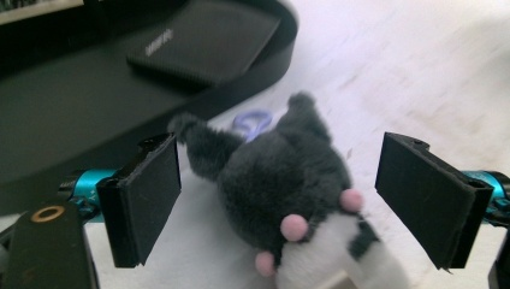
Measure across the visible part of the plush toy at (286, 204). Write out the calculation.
True size ≈ 5.8 cm
Opposite edges: (236, 231), (347, 173)
Size in the image = √((347 - 236)² + (231 - 173)²) = 125 px
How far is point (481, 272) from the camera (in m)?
0.143
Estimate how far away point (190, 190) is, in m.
0.160
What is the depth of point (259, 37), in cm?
23.1
